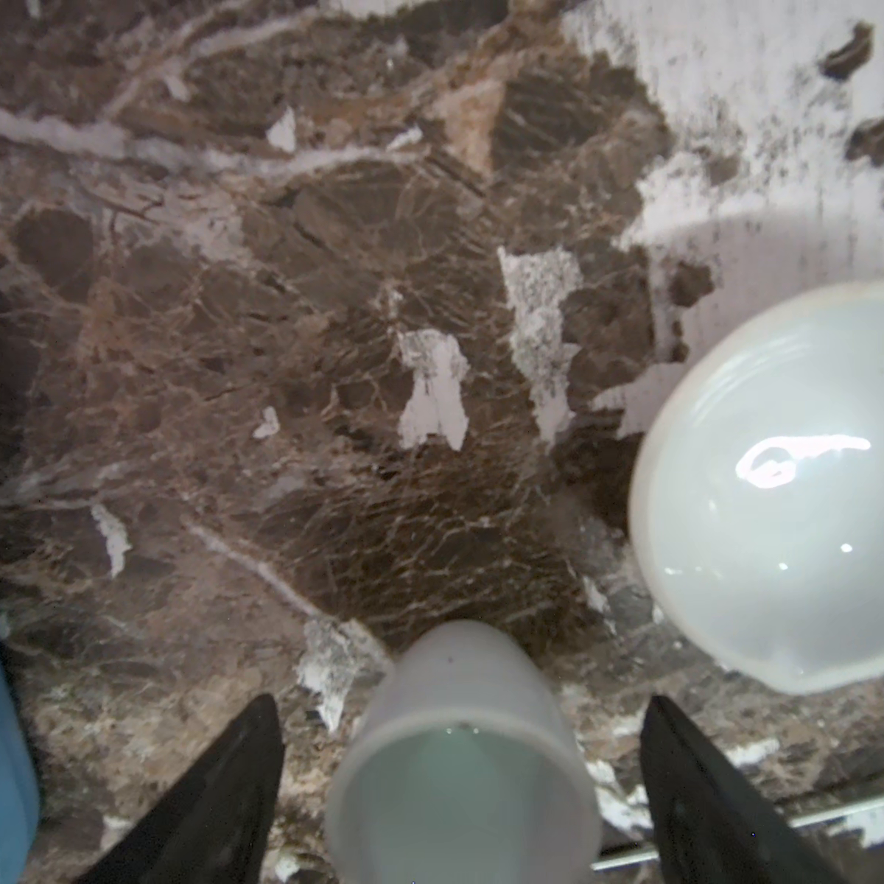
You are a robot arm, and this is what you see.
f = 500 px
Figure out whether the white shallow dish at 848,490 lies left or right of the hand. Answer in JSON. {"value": "right"}
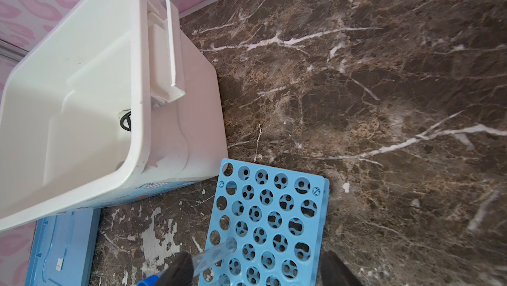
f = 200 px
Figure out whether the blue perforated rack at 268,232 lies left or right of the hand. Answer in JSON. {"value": "right"}
